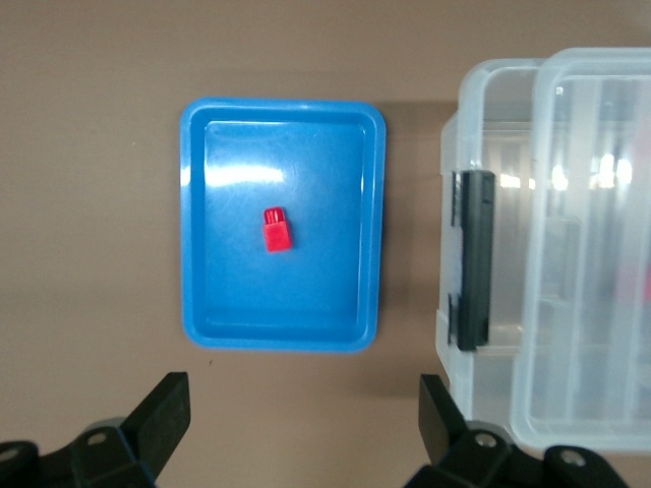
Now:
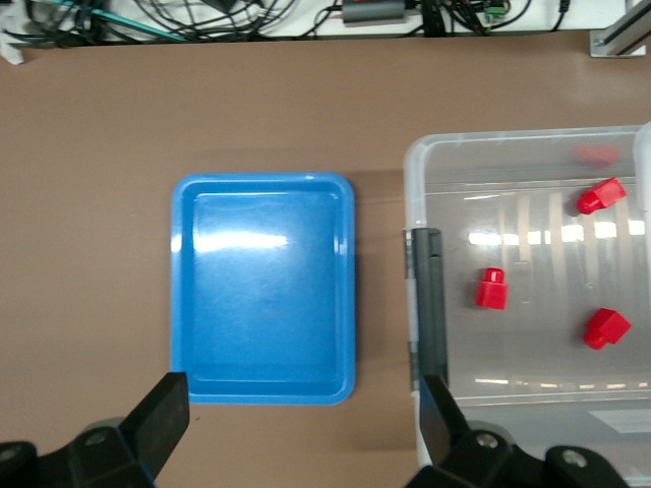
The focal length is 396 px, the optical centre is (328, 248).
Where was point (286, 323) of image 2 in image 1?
[305, 268]
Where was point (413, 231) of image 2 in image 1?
[465, 173]
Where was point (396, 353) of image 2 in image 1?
[419, 302]
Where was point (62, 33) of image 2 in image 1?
out of view
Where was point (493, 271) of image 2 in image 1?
hidden
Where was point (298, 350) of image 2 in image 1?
[317, 296]
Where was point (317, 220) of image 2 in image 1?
[343, 156]
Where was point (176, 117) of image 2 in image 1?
[182, 27]
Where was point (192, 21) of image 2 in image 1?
out of view
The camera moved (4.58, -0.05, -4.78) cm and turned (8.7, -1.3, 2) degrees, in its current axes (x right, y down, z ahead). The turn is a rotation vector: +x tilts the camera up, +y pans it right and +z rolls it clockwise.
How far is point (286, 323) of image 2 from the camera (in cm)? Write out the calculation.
Same point in image 1: (305, 268)
Lens distortion: small
Corrected for the turn = (305, 268) rotated by (-8.7, 1.3, -2) degrees = (315, 330)
Parallax in x = 315 - 286 = 29 px
Pixels from centre = 315 - 328 = -13 px
Depth = (focal length * move right - pixels from centre * move ahead) / parallax = (396 * 4.58 - (-13) * (-4.78)) / 29 = (1813.68 - 62.14) / 29 = 1751.54 / 29 = 60.4 cm
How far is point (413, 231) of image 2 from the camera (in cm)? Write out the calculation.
Same point in image 1: (465, 173)
Lens distortion: small
Corrected for the turn = (465, 173) rotated by (-8.7, 1.3, -2) degrees = (471, 229)
Parallax in x = 471 - 413 = 58 px
Pixels from centre = 471 - 328 = 143 px
Depth = (focal length * move right - pixels from centre * move ahead) / parallax = (396 * 4.58 - 143 * (-4.78)) / 58 = (1813.68 - (-683.54)) / 58 = 2497.22 / 58 = 43.1 cm
